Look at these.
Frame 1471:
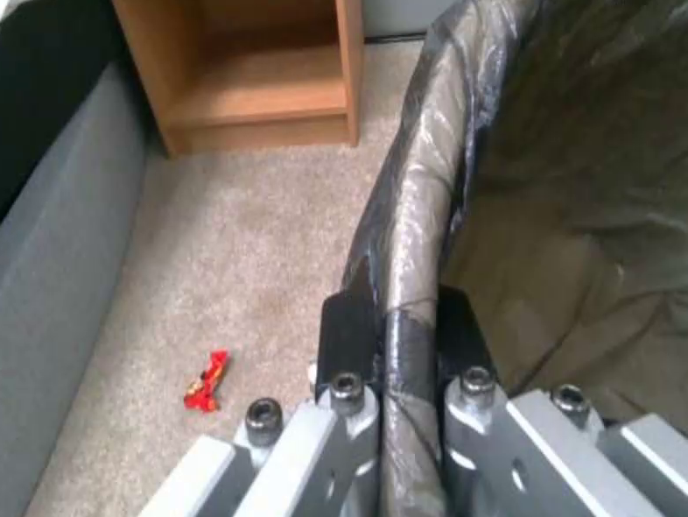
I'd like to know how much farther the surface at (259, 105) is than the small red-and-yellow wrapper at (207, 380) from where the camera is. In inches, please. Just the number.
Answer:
10.7
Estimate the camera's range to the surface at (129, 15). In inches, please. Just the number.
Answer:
30.9
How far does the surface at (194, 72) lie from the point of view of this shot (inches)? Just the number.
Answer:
38.8
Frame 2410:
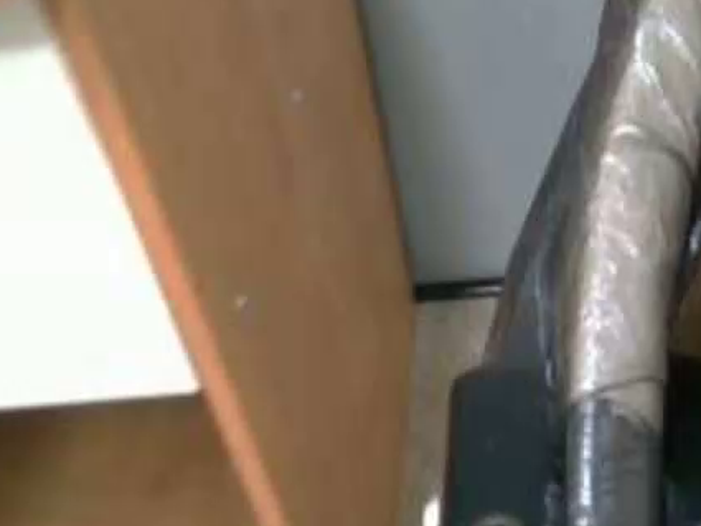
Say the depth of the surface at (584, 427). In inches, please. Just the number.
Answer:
4.1
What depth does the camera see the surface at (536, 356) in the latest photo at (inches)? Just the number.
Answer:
5.2
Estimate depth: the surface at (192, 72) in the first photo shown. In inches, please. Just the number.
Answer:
38.9
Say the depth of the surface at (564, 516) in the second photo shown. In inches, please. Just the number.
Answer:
4.1
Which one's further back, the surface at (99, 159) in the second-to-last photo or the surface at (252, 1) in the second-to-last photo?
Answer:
surface at (252, 1) in the second-to-last photo
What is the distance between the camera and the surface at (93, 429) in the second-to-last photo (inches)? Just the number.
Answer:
23.8
